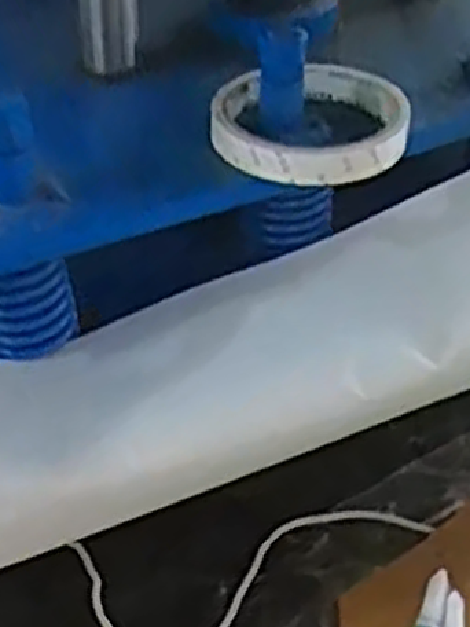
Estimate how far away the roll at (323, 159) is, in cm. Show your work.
Opposite edges: (209, 122), (410, 122)
True span: about 9.4 cm
Span in the image = 410 - 209 = 201 px
Focal length: about 1020 px
Depth = focal length * true span / span in the image = 1020 * 9.4 / 201 = 47.7 cm
